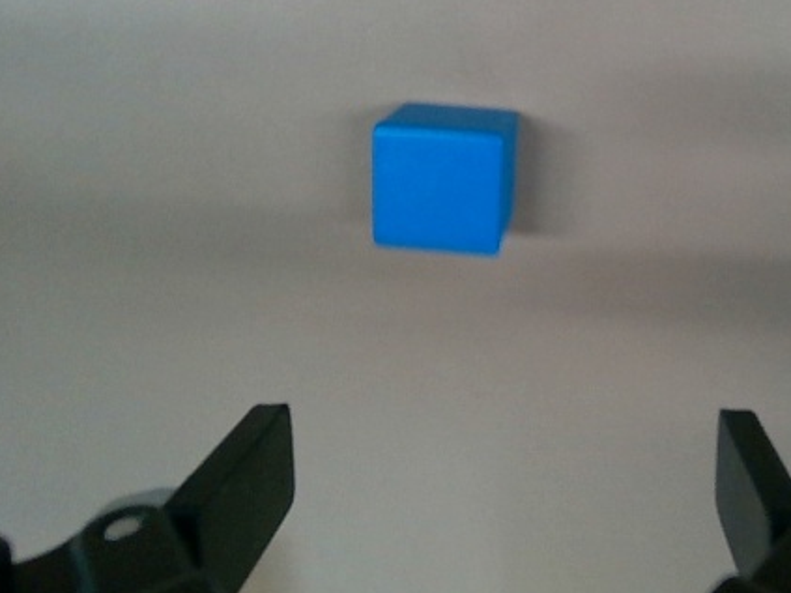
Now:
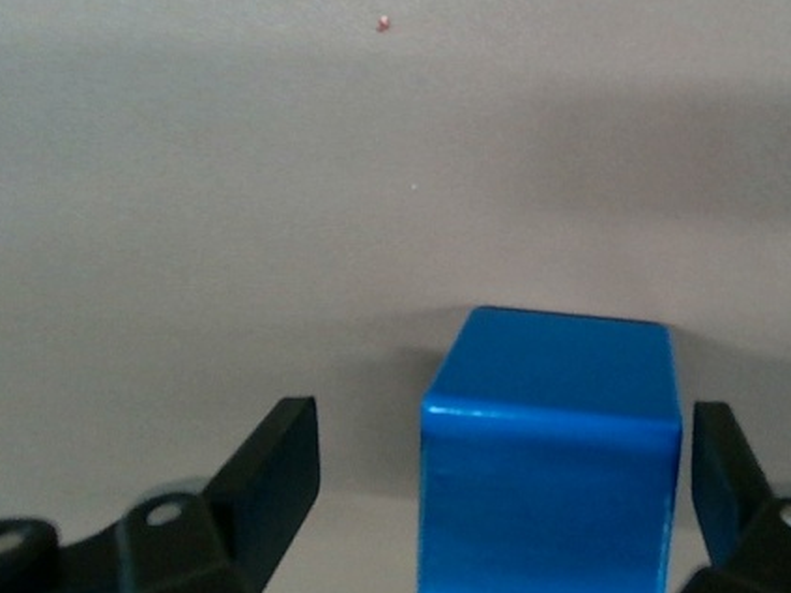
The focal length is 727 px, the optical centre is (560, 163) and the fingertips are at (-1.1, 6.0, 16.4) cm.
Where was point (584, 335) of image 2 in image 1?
[466, 113]
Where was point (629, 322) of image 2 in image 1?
[494, 110]
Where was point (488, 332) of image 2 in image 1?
[410, 109]
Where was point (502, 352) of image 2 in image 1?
[417, 116]
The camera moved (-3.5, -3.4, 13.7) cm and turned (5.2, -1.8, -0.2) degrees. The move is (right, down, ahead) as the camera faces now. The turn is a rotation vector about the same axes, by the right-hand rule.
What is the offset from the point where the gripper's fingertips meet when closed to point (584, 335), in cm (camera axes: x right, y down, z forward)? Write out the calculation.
In image 1: (466, 113)
Lens distortion: small
Corrected for the turn = (466, 113) rotated by (-5.2, 1.8, 0.2) degrees = (489, 179)
Shift in y = 179 - 335 = -156 px
Pixels from centre = 179 - 163 = 16 px
Depth = (focal length * move down - pixels from centre * move ahead) / shift = (727 * (-3.4) - 16 * 13.7) / (-156) = (-2471.8 - 219.2) / (-156) = -2691 / (-156) = 17.2 cm
Right of the camera = (x - centre x) * depth / focal length = (584 - 560) * 17.2 / 727 = 0.6 cm
Down from the camera = (y - centre y) * depth / focal length = (335 - 163) * 17.2 / 727 = 4.1 cm
Offset = (right, down, depth) - fingertips = (0.6, 4.1, 17.2) - (-1.1, 6.0, 16.4) = (1.7, -1.9, 0.8) cm
If I closed now, would that point be between the fingertips? maybe
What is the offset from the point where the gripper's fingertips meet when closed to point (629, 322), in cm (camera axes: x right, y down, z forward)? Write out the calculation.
In image 1: (494, 110)
Lens distortion: small
Corrected for the turn = (494, 110) rotated by (-5.2, 1.8, 0.2) degrees = (517, 176)
Shift in y = 176 - 322 = -146 px
Pixels from centre = 176 - 163 = 13 px
Depth = (focal length * move down - pixels from centre * move ahead) / shift = (727 * (-3.4) - 13 * 13.7) / (-146) = (-2471.8 - 178.1) / (-146) = -2649.9 / (-146) = 18.2 cm
Right of the camera = (x - centre x) * depth / focal length = (629 - 560) * 18.2 / 727 = 1.7 cm
Down from the camera = (y - centre y) * depth / focal length = (322 - 163) * 18.2 / 727 = 4.0 cm
Offset = (right, down, depth) - fingertips = (1.7, 4.0, 18.2) - (-1.1, 6.0, 16.4) = (2.8, -2.0, 1.8) cm
If I closed now, would that point be between the fingertips? no
